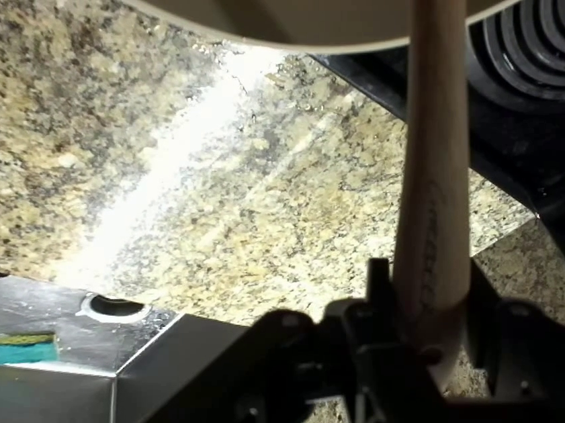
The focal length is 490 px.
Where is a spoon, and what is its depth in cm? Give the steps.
Location: (437, 148)
Edge pixels: (401, 194), (468, 194)
Span in pixels = 468 − 401 = 67 px
True span ≈ 1.9 cm
Distance from the camera = focal length × true span ÷ span in pixels = 490 × 1.9 ÷ 67 = 13.9 cm
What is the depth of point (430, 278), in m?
0.14
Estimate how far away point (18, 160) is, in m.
0.40
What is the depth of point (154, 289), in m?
0.58
